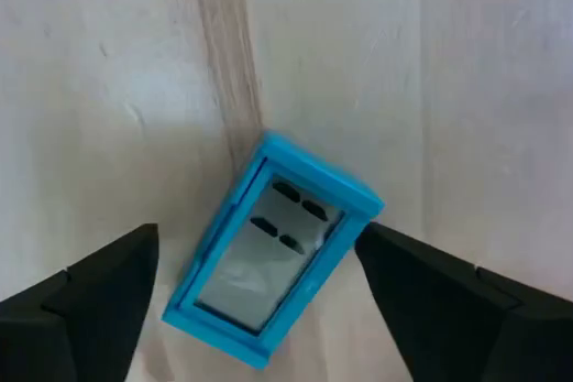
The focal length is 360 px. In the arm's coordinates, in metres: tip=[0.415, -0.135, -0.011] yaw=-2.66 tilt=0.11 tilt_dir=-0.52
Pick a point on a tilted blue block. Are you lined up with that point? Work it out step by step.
Tilted blue block: pixel (268, 251)
Where the gripper would land: (272, 243)
Offset right in the image ≈ -0.001 m
Offset up in the image ≈ 0.004 m
Image right, in the arm's axes = (cos(yaw), sin(yaw)) = (cos(-2.66), sin(-2.66)) = (-0.886, -0.463)
Image up, in the arm's axes = (-sin(yaw), cos(yaw)) = (0.463, -0.886)
Move = offset right × image right + offset up × image up = -0.001 × (-0.886, -0.463) + 0.004 × (0.463, -0.886) = (0.003, -0.003) m
Goal = tip + move = (0.415, -0.135) + (0.003, -0.003) = (0.418, -0.138) m
Distance to move = √(0.003² + (-0.003)²) = 0.004 m
Lined up (within 0.02 m)? 0.004 < 0.02, so yes
